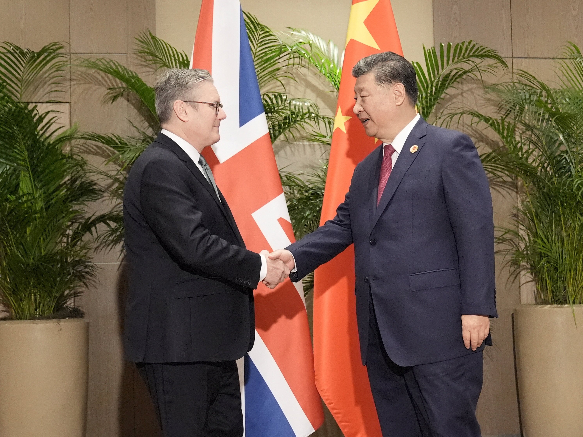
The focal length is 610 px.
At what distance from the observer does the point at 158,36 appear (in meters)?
3.73

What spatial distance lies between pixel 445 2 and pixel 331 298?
7.08ft

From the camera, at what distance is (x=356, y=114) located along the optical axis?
237cm

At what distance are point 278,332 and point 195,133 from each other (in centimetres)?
106

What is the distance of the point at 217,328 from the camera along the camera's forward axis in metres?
1.96

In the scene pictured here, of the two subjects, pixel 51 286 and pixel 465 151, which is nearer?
pixel 465 151

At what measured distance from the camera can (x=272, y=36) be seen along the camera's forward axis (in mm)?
3657

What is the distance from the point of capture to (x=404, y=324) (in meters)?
2.04

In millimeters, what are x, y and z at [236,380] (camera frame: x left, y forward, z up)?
(199, 2200, -584)

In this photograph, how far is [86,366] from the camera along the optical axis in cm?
316

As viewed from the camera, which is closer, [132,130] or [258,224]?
[258,224]

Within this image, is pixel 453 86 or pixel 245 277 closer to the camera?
pixel 245 277

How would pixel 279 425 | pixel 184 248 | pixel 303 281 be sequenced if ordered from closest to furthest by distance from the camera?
pixel 184 248 → pixel 279 425 → pixel 303 281

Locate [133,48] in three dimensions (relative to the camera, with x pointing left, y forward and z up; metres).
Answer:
(0.95, 3.68, 1.02)

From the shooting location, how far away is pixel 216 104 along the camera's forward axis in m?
2.23

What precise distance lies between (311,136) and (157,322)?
198 centimetres

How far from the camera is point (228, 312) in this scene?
2015 mm

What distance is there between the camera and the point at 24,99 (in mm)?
3683

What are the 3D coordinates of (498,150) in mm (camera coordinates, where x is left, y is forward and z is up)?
(-1207, 3520, 397)

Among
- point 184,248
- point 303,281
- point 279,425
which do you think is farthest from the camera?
point 303,281

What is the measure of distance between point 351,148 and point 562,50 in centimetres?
190

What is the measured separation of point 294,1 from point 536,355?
8.35ft

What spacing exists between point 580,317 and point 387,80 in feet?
6.03
